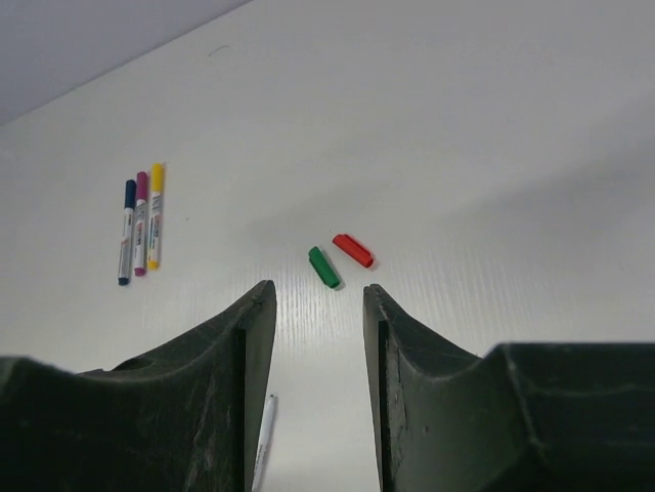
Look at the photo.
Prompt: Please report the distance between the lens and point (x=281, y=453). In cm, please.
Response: About 32.8cm.

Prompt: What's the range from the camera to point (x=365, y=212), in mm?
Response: About 375mm.

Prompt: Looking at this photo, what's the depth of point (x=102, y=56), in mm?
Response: Maybe 627mm.

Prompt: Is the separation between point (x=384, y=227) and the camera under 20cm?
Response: No.

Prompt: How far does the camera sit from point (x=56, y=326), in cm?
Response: It's about 48.9cm away.

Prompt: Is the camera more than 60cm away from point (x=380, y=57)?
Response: No.

